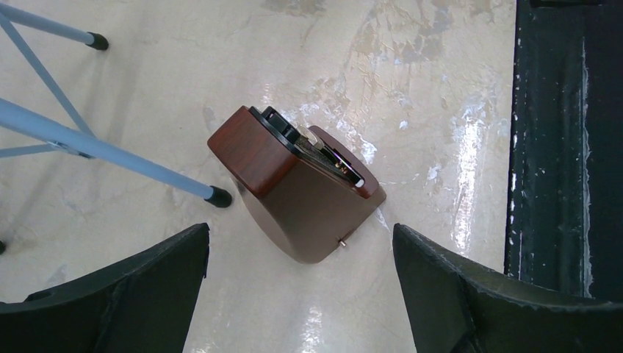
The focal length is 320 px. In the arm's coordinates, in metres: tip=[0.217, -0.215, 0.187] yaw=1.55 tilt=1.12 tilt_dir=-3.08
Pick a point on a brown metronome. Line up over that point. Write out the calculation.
Brown metronome: at (312, 193)
Spot straight below the gripper: (332, 249)
Error right in the image: about 0.004 m
Error up in the image: about 0.021 m
Image right, in the arm's axes = (cos(yaw), sin(yaw)) = (cos(1.55), sin(1.55)) = (0.021, 1.000)
Image up, in the arm's axes = (-sin(yaw), cos(yaw)) = (-1.000, 0.021)
Move = error right * image right + error up * image up = 0.004 * (0.021, 1.000) + 0.021 * (-1.000, 0.021) = (-0.021, 0.004) m
New position = tip + move = (0.217, -0.215) + (-0.021, 0.004) = (0.196, -0.211) m
Distance to move = sqrt((-0.021)^2 + 0.004^2) = 0.021 m
Lined up before moving (within 0.02 m)? 0.021 >= 0.02, so no
